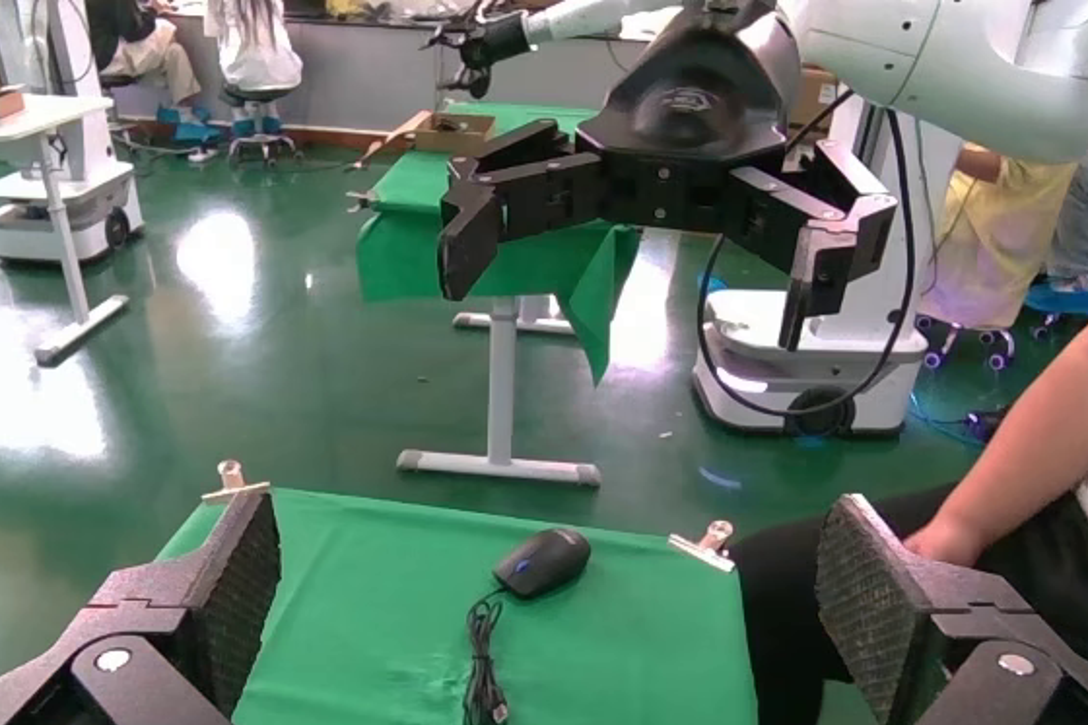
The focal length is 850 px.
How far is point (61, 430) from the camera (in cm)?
231.9
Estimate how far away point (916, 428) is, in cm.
250.4
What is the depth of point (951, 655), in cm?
11.5
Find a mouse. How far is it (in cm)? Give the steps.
Pixel: (544, 562)
Edges: (504, 590), (583, 537)
Size in the image = √((583 − 504)² + (590 − 537)²) = 95 px
Actual size ≈ 9.7 cm
Depth = focal length × actual size / size in the image = 850 × 9.7 / 95 = 86.8 cm
